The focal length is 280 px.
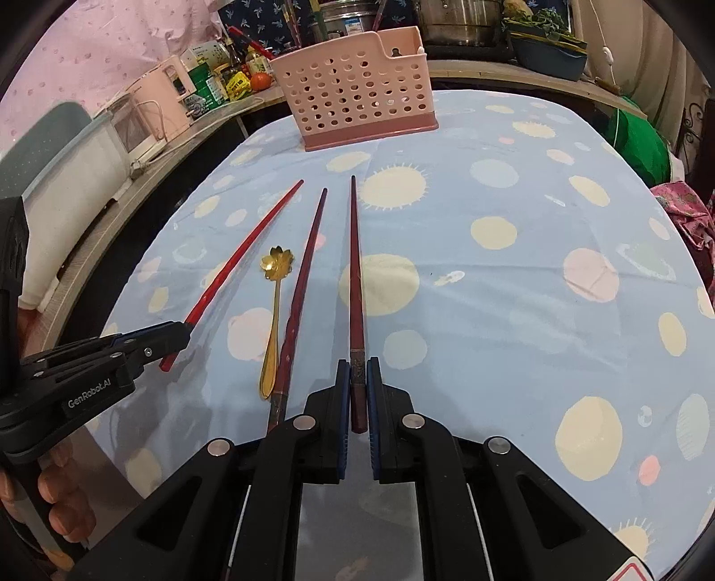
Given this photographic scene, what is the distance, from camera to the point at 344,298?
0.181m

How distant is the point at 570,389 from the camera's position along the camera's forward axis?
11.0 centimetres

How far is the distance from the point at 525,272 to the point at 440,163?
0.150m

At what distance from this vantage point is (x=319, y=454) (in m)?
0.067

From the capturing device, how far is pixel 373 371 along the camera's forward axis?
4.22 inches

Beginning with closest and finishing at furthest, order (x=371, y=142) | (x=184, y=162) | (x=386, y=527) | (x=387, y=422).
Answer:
1. (x=387, y=422)
2. (x=386, y=527)
3. (x=371, y=142)
4. (x=184, y=162)

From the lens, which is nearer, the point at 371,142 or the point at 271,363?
the point at 271,363

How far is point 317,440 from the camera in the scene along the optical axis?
72 mm

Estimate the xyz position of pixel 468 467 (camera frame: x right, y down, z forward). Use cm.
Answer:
(2.9, 4.5, 6.1)

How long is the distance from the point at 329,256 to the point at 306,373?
9.1cm

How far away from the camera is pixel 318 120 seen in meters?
0.303

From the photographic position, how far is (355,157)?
0.944 ft

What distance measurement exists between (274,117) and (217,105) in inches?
8.75

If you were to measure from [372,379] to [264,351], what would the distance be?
3.86 inches

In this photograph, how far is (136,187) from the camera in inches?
13.87

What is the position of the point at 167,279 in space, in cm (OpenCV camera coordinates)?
(-21.5, -2.3, 25.6)

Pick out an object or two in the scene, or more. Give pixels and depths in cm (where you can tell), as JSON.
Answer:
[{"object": "dark red chopstick", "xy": [355, 268], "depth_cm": 17.4}, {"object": "green bag", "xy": [639, 139]}]

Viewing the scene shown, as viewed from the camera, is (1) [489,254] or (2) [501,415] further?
(1) [489,254]
